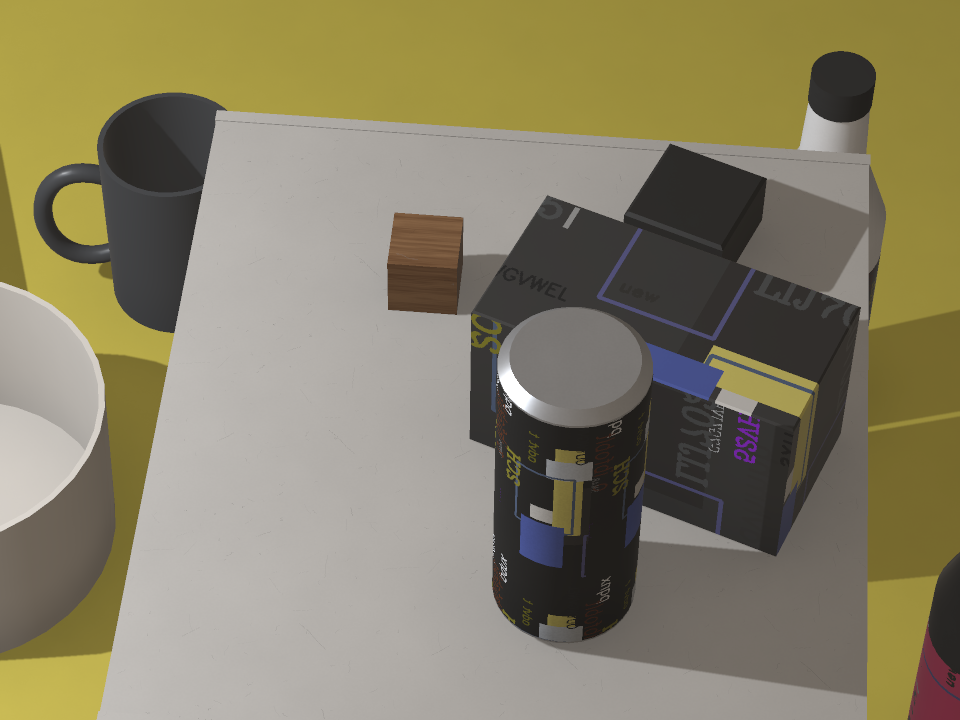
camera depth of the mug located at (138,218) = 1.551 m
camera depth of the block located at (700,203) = 1.229 m
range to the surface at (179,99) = 1.582 m
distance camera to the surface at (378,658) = 1.118 m
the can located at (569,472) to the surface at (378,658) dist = 0.124 m
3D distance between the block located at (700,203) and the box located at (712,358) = 0.132 m
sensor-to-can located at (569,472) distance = 1.041 m
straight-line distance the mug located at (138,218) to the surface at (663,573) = 0.497 m
